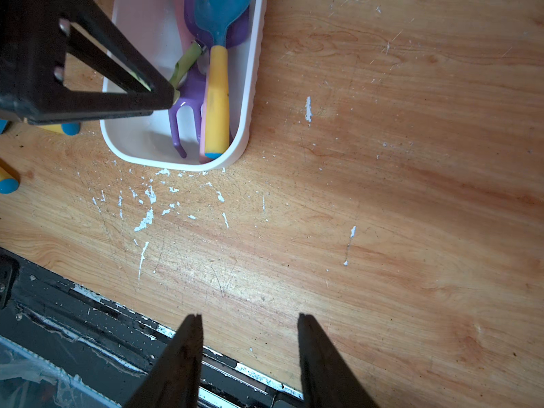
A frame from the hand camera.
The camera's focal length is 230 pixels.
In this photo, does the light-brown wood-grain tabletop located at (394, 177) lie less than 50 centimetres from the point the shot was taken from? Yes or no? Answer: yes
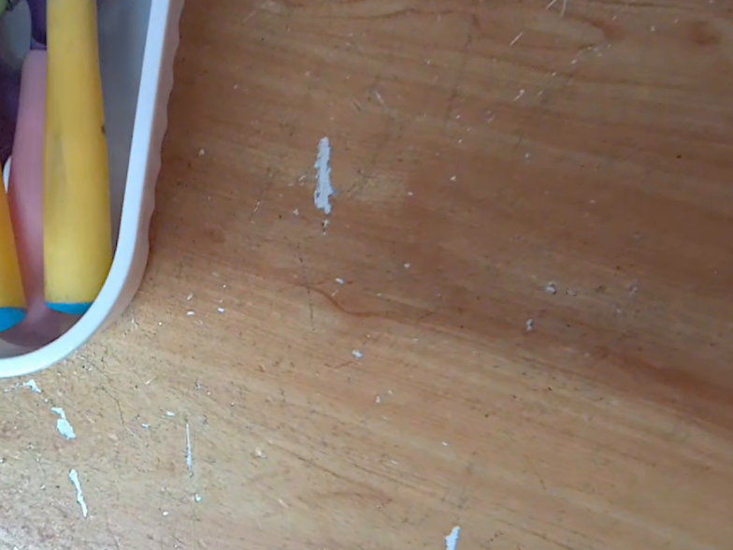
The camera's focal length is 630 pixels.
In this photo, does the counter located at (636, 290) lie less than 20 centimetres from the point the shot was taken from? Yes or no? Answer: no
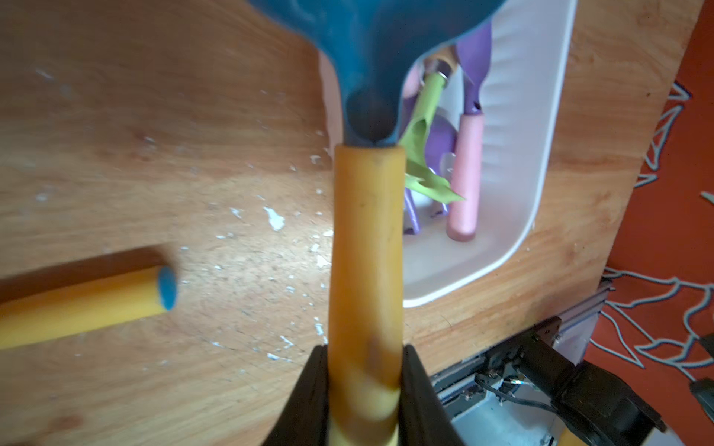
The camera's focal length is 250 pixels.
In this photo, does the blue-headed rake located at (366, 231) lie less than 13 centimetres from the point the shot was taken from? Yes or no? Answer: yes
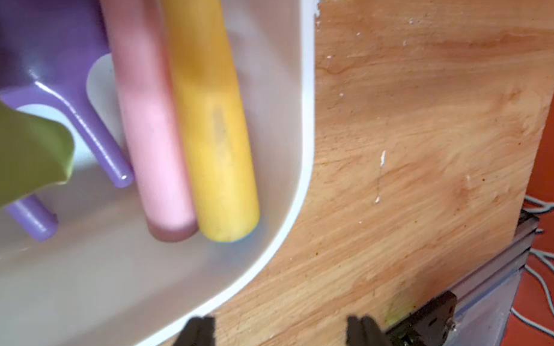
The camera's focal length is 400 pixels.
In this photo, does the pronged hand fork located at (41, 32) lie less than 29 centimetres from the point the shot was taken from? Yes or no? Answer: yes
